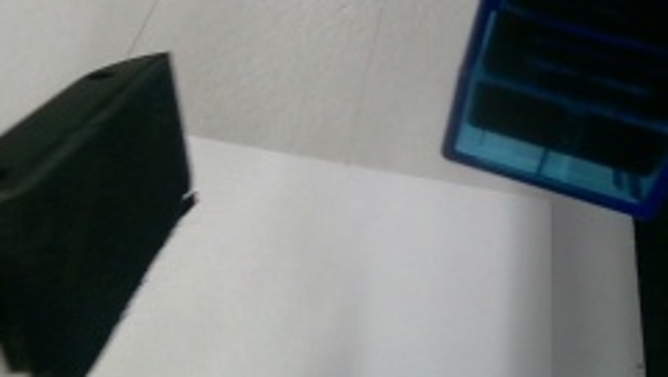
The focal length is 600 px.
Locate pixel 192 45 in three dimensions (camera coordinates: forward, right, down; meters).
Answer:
(0.245, -0.055, -0.057)

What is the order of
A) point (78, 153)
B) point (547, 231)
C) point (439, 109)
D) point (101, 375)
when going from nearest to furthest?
point (78, 153), point (101, 375), point (547, 231), point (439, 109)

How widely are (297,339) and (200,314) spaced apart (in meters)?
0.031

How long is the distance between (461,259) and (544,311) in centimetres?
3.3

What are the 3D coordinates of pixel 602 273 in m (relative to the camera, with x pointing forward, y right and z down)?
(0.206, 0.095, 0.030)

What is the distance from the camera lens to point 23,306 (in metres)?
0.067

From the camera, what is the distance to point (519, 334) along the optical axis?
19.5cm

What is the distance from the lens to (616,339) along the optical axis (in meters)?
0.195

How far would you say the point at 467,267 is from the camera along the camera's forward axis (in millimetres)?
205

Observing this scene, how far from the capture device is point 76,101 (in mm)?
78

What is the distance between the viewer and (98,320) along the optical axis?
7.7 cm

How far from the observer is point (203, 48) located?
0.245 meters

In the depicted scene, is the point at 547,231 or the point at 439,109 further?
the point at 439,109

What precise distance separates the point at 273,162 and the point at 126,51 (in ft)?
0.249

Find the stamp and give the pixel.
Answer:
[641, 1]

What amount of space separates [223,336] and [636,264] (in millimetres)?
144

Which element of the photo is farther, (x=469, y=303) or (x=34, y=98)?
(x=34, y=98)

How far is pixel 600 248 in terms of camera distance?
0.691 feet
